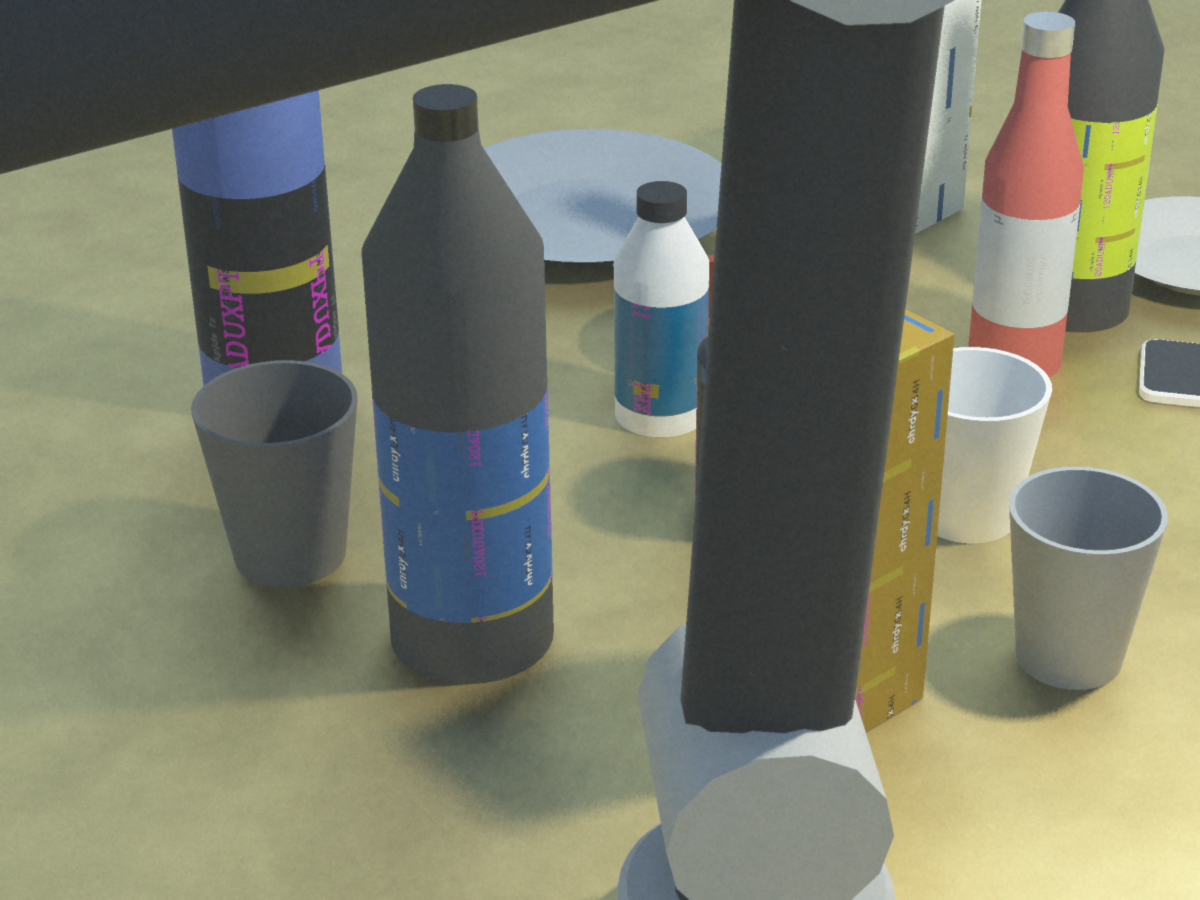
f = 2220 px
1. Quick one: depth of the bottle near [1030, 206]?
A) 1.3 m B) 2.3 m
A)
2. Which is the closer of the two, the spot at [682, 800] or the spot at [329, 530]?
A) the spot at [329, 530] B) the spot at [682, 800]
B)
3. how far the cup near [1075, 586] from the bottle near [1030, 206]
0.3 m
